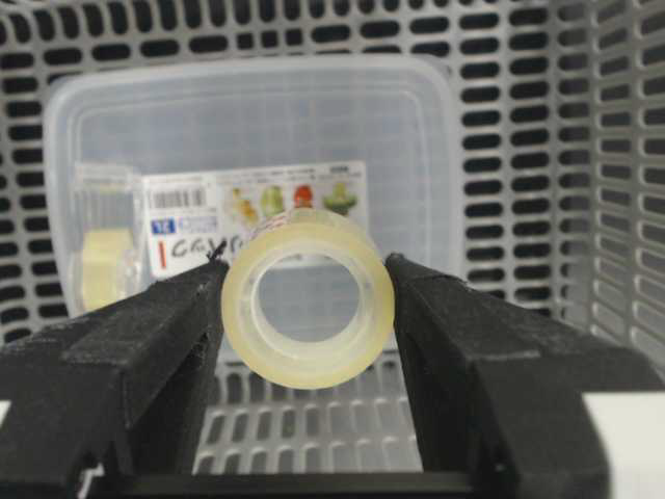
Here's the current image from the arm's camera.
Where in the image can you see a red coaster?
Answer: no red coaster in view
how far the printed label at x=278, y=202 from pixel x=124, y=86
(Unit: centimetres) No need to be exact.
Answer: around 9 cm
